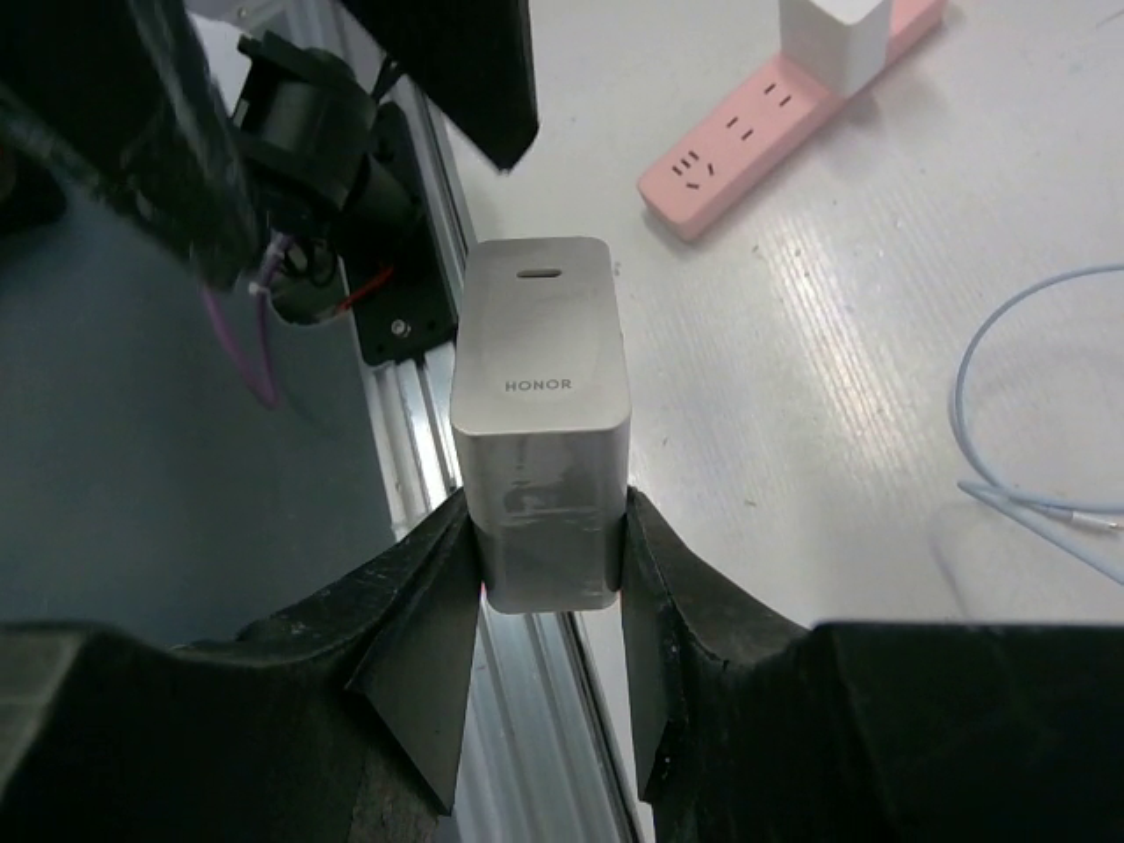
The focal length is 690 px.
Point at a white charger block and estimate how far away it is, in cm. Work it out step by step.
Pixel: (836, 39)
Edge pixels: (782, 48), (887, 48)
Size in pixels = 887 − 782 = 105 px
True size ≈ 5.5 cm
Distance from the camera = focal length × true size ÷ size in pixels = 690 × 5.5 ÷ 105 = 36.1 cm
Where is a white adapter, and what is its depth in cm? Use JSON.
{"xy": [540, 413], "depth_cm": 10.6}
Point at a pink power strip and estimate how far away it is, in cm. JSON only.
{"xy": [778, 106], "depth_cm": 38.9}
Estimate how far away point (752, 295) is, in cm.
39.8
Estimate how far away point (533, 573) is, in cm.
13.2
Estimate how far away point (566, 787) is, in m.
0.369
